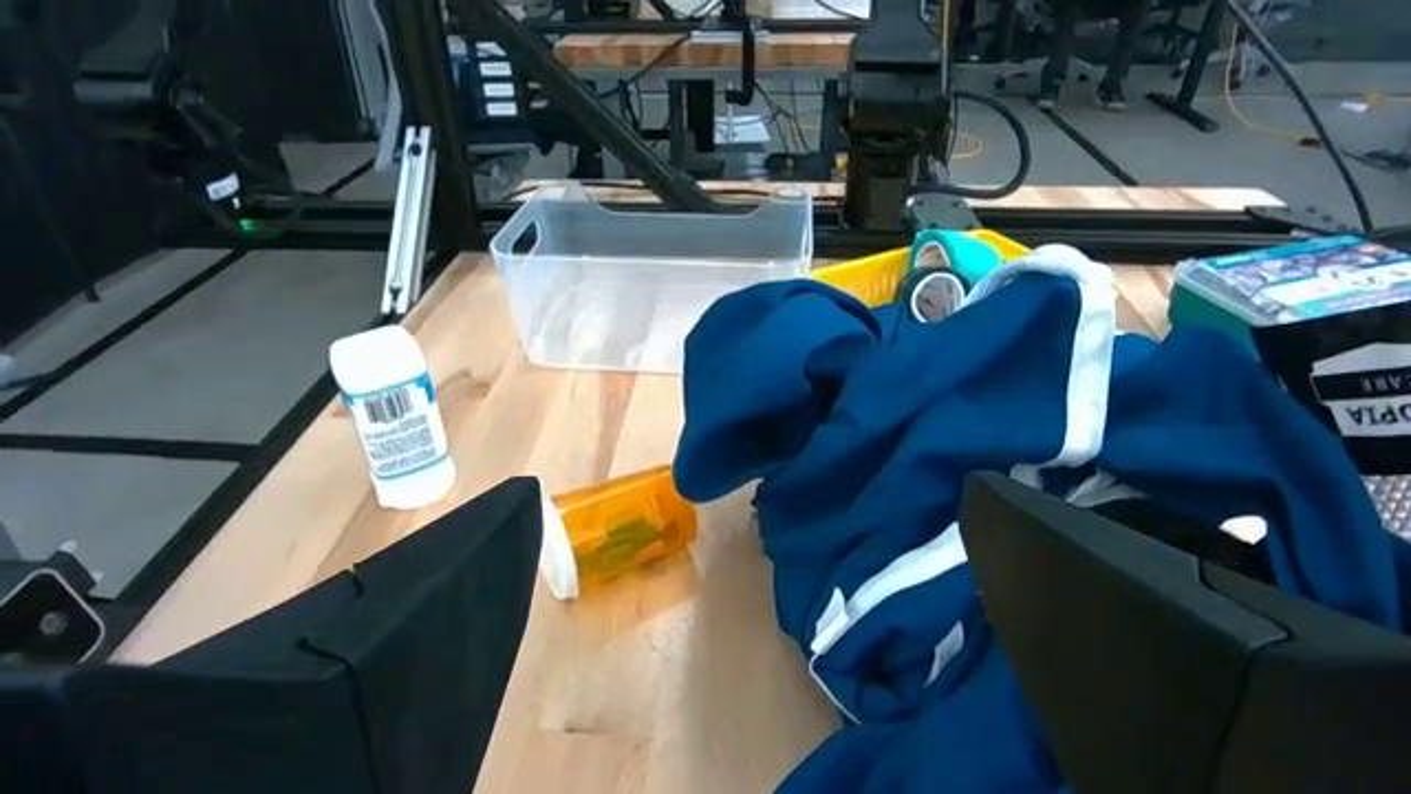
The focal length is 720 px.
xyz of the small white labelled bottle relative to the camera, in cm, axes x right, y up, z backward. Answer: (-15.2, 1.7, -33.0)
